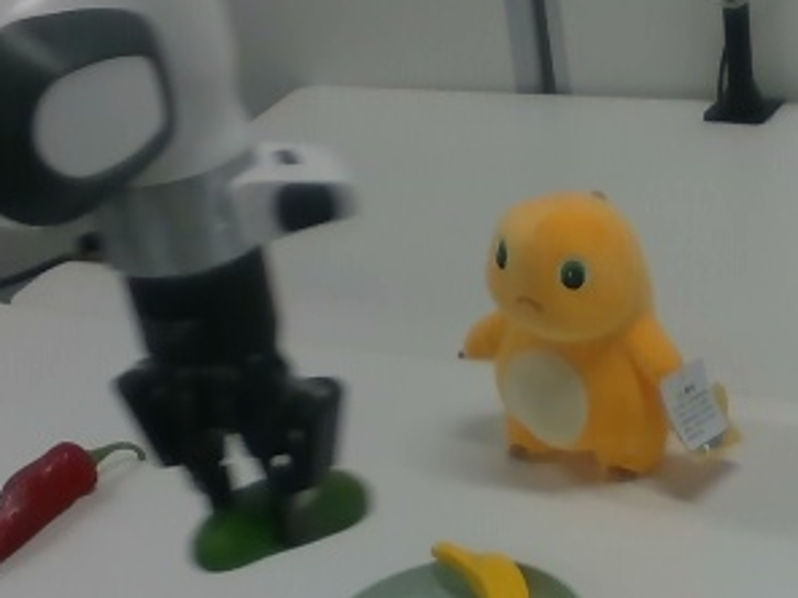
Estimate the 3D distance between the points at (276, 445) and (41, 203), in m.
0.217
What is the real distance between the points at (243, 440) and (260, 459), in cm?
1.3
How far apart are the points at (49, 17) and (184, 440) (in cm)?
26.5
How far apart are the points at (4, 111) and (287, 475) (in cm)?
27.1
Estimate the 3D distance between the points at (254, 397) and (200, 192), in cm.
12.2
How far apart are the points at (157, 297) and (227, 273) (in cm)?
3.7
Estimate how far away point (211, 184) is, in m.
0.789
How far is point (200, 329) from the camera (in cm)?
82.4
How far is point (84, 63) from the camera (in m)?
0.696
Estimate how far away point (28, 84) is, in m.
0.681
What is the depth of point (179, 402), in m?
0.877
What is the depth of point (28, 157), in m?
0.688
